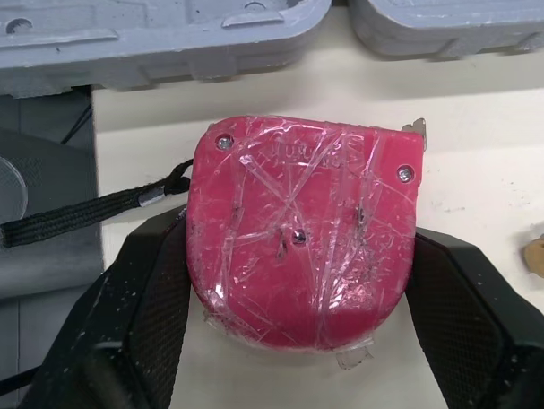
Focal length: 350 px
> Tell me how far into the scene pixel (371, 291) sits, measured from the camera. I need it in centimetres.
Around 8.1 centimetres.
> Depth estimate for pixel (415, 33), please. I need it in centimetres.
About 9.2 centimetres from the camera.
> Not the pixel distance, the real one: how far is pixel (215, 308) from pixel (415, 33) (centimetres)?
That's roughly 8.7 centimetres.
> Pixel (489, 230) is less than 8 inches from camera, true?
Yes
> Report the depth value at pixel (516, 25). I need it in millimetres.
Estimated at 94 millimetres.
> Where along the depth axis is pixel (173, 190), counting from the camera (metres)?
Pixel (173, 190) sits about 0.100 metres away.
